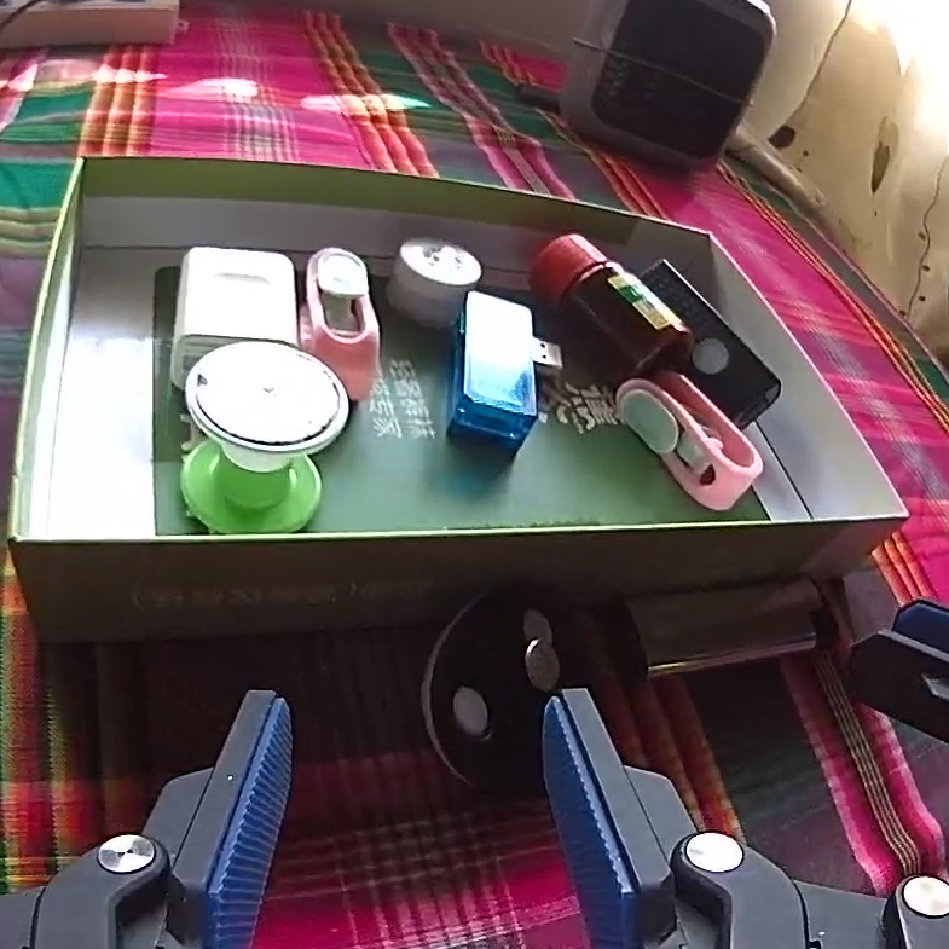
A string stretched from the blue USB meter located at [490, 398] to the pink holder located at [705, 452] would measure 7 cm.
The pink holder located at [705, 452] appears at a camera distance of 21 cm.
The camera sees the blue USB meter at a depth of 20 cm.
